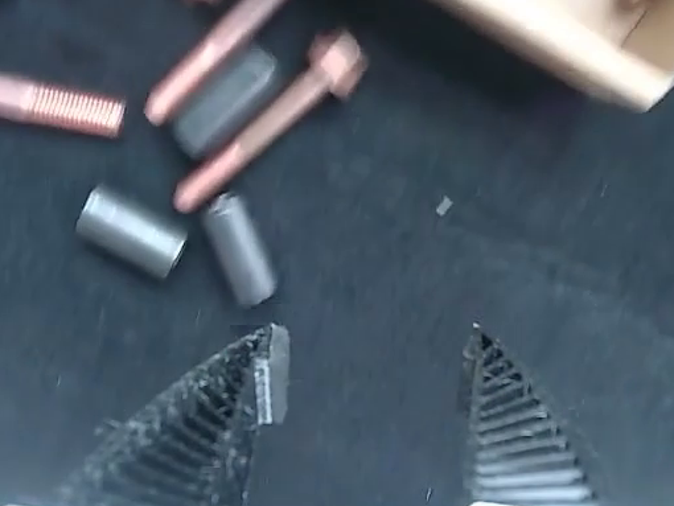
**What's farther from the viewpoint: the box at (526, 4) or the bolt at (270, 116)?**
The bolt is further.

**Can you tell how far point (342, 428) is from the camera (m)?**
I'd estimate 0.240 m.

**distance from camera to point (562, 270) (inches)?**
Its depth is about 8.7 in.

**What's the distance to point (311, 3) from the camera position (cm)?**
I'd estimate 19.3 cm.

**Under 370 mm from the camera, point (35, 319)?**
Yes

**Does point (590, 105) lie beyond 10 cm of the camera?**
Yes

